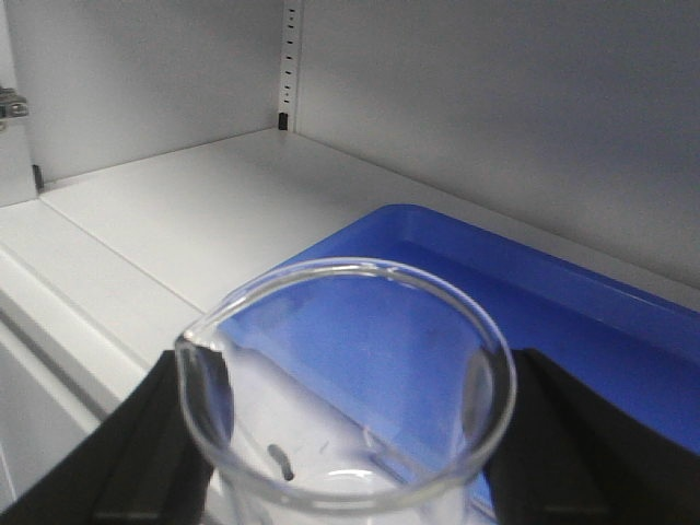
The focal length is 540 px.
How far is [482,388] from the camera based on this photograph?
0.102m

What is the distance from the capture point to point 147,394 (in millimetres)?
92

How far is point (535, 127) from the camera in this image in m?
0.570

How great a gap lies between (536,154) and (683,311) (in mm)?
222

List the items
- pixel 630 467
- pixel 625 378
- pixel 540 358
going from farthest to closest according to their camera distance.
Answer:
1. pixel 625 378
2. pixel 540 358
3. pixel 630 467

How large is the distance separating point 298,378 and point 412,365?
0.108 m

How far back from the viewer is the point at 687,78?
47.9 centimetres

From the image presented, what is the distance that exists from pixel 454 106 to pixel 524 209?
0.464 feet

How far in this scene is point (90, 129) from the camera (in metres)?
0.564

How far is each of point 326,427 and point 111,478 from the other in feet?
0.713

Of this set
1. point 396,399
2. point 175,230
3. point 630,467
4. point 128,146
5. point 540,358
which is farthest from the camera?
point 128,146

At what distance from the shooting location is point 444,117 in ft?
2.060

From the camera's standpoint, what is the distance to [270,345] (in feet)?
0.438

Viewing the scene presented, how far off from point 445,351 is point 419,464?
134 mm

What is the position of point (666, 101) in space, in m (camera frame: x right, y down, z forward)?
(0.289, -0.133, 0.494)

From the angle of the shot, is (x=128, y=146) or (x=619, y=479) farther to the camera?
(x=128, y=146)

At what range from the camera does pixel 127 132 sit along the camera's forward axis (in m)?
0.599

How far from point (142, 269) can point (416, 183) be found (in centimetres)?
34.4

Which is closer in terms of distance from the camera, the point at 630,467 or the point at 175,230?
the point at 630,467

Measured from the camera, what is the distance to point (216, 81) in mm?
665

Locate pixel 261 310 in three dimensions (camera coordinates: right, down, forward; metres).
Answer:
(-0.021, 0.015, 0.128)

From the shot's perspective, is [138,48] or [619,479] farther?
[138,48]

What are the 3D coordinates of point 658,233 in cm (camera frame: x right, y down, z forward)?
(30.4, -1.3, 53.4)
